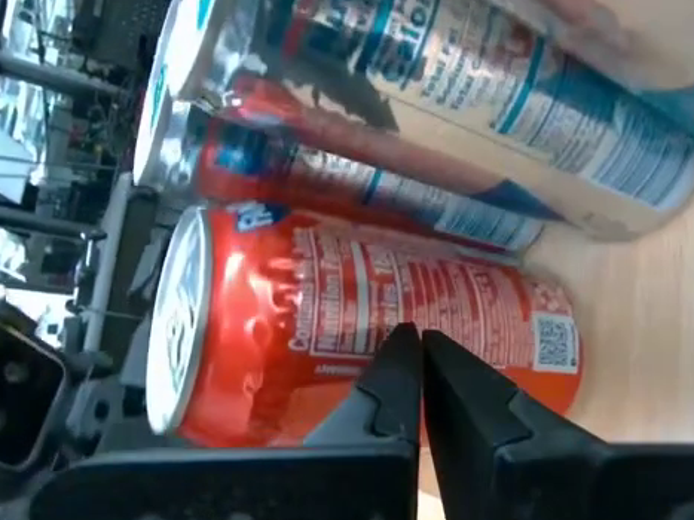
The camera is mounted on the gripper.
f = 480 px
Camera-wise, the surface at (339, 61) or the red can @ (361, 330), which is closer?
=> That would be the surface at (339, 61).
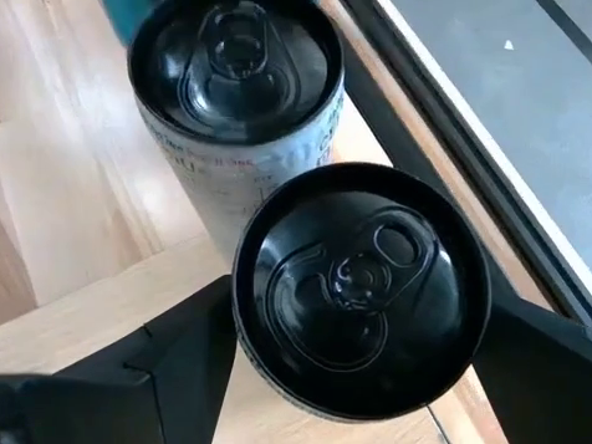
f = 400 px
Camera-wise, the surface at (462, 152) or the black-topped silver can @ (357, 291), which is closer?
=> That would be the black-topped silver can @ (357, 291).
